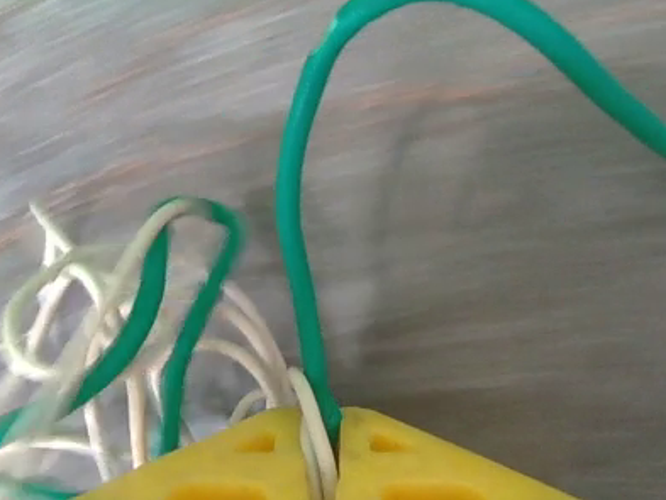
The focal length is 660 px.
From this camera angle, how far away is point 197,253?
0.362 ft

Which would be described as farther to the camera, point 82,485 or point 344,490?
point 82,485

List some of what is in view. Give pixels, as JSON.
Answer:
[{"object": "cables", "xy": [290, 217]}]

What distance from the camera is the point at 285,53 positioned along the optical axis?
3.97 inches

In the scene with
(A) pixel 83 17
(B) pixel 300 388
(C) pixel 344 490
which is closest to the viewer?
(C) pixel 344 490

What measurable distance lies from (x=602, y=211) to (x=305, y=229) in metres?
0.043

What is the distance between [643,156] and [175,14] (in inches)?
2.94

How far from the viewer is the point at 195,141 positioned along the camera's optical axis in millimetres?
108

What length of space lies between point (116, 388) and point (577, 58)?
0.301 feet

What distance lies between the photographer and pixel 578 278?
92 millimetres

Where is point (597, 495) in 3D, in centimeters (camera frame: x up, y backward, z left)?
(-3.4, -9.5, -3.7)

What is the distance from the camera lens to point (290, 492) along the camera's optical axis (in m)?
0.070

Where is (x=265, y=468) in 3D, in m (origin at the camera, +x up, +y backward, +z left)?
(-0.024, -0.075, 0.008)

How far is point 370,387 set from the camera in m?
0.104

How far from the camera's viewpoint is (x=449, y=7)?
3.61 inches

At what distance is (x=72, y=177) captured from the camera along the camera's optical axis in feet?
0.384

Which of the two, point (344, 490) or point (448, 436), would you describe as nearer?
point (344, 490)

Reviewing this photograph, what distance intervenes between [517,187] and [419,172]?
0.014 meters
